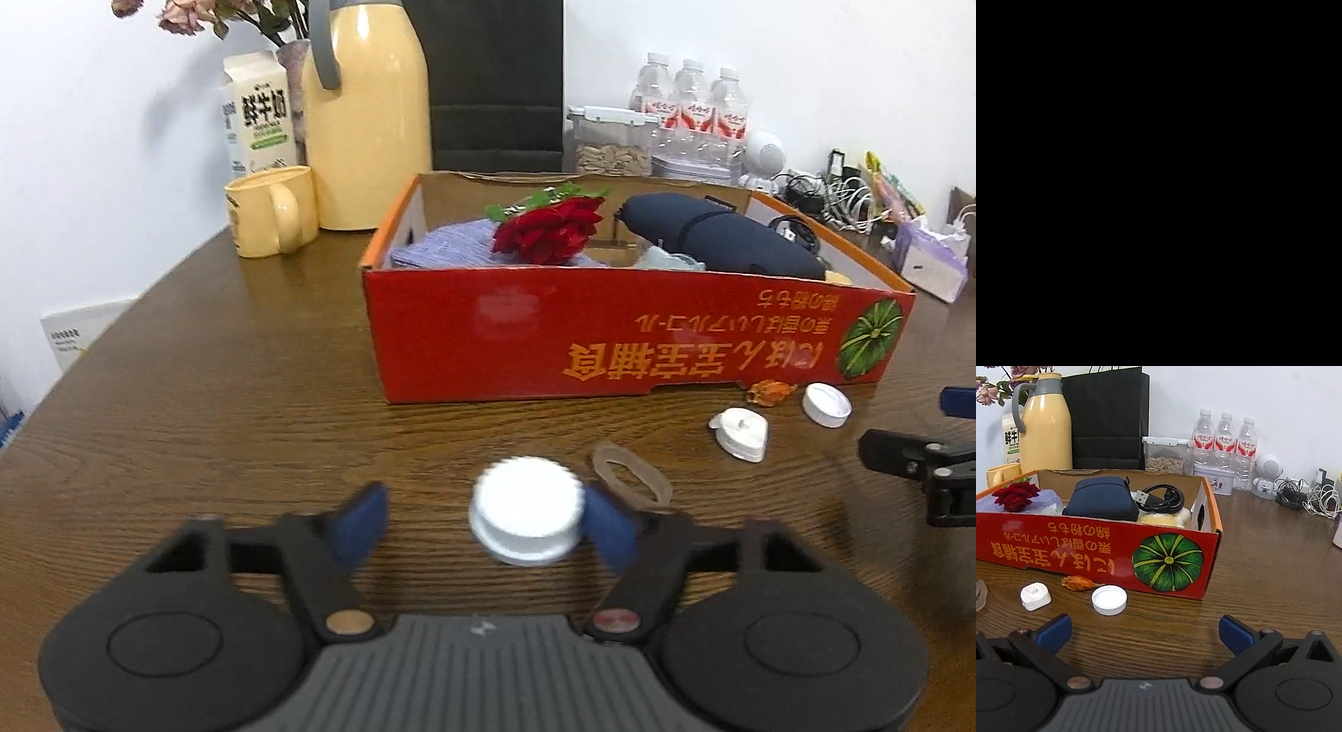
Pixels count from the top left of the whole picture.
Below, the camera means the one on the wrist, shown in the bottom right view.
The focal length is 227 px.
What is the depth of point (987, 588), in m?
0.199
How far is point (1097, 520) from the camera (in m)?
0.175
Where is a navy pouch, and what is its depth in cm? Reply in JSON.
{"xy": [1103, 500], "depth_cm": 20.5}
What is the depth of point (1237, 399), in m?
0.491
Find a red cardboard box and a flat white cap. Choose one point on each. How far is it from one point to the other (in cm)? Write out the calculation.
Red cardboard box: pixel (1054, 541), depth ≈ 19.5 cm
Flat white cap: pixel (1109, 601), depth ≈ 18.7 cm
Gap in the image plane ≈ 7.4 cm
Depth gap = 19.5 − 18.7 = 0.8 cm
Total distance = √(gap in the image plane² + depth gap²) = √(7.4² + 0.8²) = 7.4 cm
